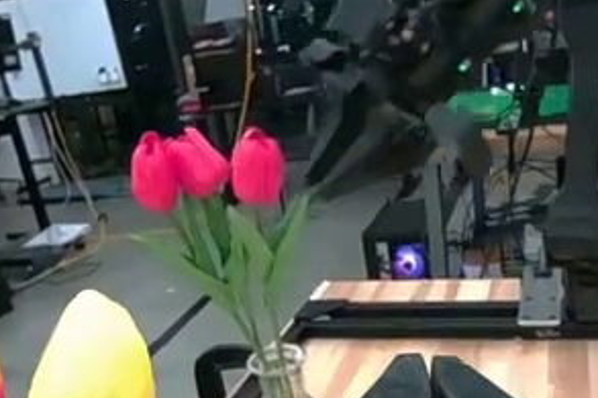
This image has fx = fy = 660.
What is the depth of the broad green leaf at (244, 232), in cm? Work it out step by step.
Real size ≈ 5.2 cm
Edges: (228, 206), (268, 270)
Size in the image = √((268 - 228)² + (270 - 206)²) = 75 px
Depth = focal length · real size / size in the image = 660 · 5.2 / 75 = 45.8 cm
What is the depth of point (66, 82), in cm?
515.9
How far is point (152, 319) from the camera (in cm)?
321.9
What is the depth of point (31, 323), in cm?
333.7
